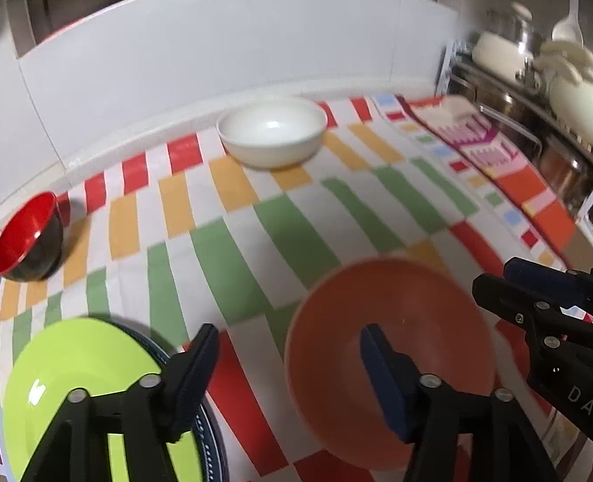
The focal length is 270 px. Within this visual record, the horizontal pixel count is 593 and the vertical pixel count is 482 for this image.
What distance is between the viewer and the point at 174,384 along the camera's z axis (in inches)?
2.69

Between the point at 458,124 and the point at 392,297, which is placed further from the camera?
the point at 458,124

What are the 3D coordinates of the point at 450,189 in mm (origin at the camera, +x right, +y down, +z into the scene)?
(179, -63, 273)

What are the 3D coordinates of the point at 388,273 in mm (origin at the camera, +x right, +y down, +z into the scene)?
(56, 19, 157)

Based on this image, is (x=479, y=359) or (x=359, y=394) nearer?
(x=479, y=359)

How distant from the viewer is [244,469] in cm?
11.4

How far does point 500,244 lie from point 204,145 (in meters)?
0.356

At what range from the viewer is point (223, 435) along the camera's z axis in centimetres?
12.8

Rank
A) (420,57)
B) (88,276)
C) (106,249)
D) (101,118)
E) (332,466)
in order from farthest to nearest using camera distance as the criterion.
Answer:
(420,57) → (101,118) → (106,249) → (88,276) → (332,466)

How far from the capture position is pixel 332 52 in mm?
327

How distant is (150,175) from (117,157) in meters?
0.065

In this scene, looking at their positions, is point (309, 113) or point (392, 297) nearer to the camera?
point (392, 297)

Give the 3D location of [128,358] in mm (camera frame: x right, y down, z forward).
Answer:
(-108, 74, 137)

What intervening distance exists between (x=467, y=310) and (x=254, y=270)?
6.02 inches

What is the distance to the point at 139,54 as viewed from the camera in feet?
0.722

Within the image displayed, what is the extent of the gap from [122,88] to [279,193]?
0.242 meters

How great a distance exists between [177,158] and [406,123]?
0.334 metres

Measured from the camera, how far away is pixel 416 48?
0.359m

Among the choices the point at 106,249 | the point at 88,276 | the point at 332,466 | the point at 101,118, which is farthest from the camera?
the point at 101,118

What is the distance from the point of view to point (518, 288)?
0.113 m

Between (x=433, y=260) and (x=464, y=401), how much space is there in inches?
6.54

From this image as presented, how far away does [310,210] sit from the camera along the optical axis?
0.243 meters

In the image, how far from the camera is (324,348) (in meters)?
0.146
